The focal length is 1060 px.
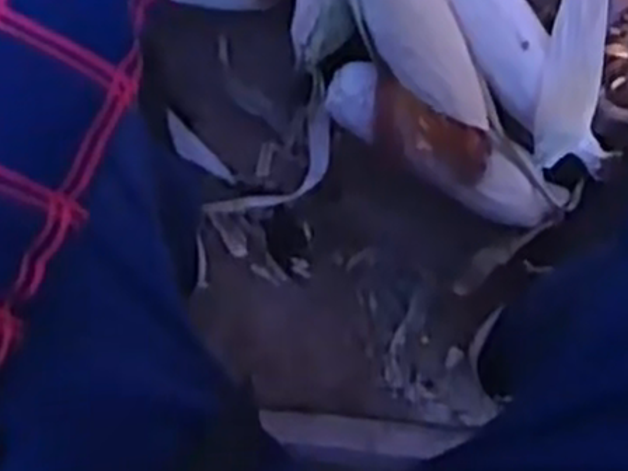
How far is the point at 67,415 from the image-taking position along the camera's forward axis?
0.404 m

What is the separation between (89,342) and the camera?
0.413 metres

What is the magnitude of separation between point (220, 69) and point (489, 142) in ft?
0.653

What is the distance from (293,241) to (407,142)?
0.134 meters

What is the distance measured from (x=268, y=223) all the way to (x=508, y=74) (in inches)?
8.39

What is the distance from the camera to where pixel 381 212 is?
79.2 centimetres

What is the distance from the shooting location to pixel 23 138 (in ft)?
1.013

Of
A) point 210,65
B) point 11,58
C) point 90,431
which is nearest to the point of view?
point 11,58

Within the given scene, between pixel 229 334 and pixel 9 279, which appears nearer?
pixel 9 279

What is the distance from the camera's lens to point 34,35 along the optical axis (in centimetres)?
30.2

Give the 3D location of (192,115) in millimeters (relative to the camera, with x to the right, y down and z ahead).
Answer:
(-85, -87, 772)

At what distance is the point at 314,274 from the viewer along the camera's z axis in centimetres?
80.3

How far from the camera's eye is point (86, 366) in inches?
16.17

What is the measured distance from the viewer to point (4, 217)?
30.9cm

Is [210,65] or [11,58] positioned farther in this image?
[210,65]

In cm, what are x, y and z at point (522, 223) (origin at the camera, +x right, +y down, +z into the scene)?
(15.1, -0.9, 75.3)

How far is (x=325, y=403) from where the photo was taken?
2.668 ft

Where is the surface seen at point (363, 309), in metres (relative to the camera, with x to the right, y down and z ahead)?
(0.039, 0.055, 0.808)

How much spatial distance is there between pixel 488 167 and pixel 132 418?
0.369m

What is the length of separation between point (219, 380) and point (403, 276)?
1.158ft

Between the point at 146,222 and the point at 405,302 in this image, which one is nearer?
the point at 146,222

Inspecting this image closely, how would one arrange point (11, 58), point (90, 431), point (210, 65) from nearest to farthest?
point (11, 58), point (90, 431), point (210, 65)

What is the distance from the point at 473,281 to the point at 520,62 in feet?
0.552
